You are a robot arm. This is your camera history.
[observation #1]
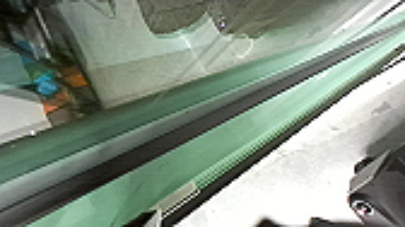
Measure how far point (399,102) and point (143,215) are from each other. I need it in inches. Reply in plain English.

The Euclidean distance from point (399,102) to point (143,215) measures 52.2 inches.

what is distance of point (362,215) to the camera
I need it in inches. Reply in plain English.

Seen from the camera, point (362,215) lies at a depth of 28.8 inches.

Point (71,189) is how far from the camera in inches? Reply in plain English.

Measured from the camera, point (71,189) is 6.4 inches away.

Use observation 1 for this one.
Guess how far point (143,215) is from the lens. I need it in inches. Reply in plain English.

Point (143,215) appears at a camera distance of 4.5 inches.

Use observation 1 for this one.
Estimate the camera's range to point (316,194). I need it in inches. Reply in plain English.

The camera depth at point (316,194) is 37.3 inches.

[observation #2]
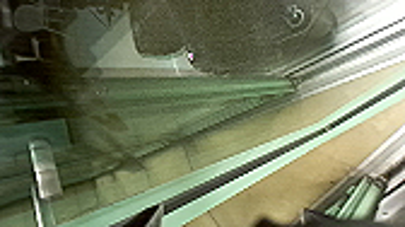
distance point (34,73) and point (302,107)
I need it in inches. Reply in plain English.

The straight-line distance between point (34,73) and point (302,107) is 41.1 inches.

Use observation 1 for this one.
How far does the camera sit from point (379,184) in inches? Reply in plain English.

From the lens, point (379,184) is about 27.4 inches away.

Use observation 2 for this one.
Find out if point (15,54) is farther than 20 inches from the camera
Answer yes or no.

no

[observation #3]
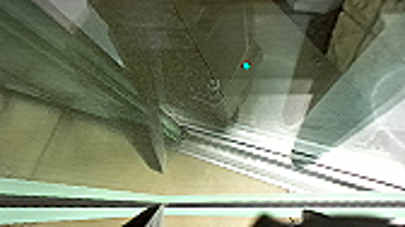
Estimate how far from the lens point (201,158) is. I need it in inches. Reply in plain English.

As far as I can tell, point (201,158) is 43.1 inches from the camera.

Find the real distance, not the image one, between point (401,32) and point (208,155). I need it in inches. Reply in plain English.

In the real scene, point (401,32) and point (208,155) are separated by 37.6 inches, point to point.

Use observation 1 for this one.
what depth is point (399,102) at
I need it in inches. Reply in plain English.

The image puts point (399,102) at a depth of 40.3 inches.

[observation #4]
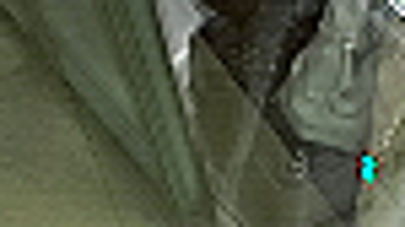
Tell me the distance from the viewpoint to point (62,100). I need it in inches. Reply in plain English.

The camera is separated from point (62,100) by 68.3 inches.

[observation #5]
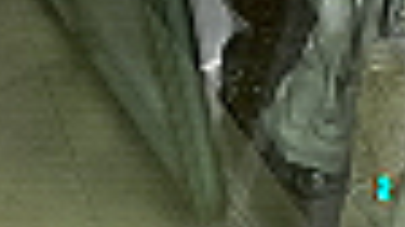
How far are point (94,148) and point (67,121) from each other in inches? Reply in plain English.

Point (67,121) lies at a distance from point (94,148) of about 6.6 inches.

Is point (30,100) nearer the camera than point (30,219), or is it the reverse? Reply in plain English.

Of point (30,100) and point (30,219), the camera is closer to point (30,219).

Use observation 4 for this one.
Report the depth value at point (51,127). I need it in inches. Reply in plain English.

The depth of point (51,127) is 66.3 inches.

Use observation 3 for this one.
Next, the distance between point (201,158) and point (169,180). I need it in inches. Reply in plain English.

Point (169,180) lies at a distance from point (201,158) of about 7.6 inches.

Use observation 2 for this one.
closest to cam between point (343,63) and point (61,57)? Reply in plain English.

Of point (61,57) and point (343,63), the one nearer the lens is point (61,57).

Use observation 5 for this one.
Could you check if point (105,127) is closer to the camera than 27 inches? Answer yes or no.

no

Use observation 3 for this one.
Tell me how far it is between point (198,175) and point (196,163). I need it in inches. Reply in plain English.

Taking depth into account, point (198,175) and point (196,163) are 2.4 inches apart.

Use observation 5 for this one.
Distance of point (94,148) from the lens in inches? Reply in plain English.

The camera sees point (94,148) at a depth of 63.7 inches.

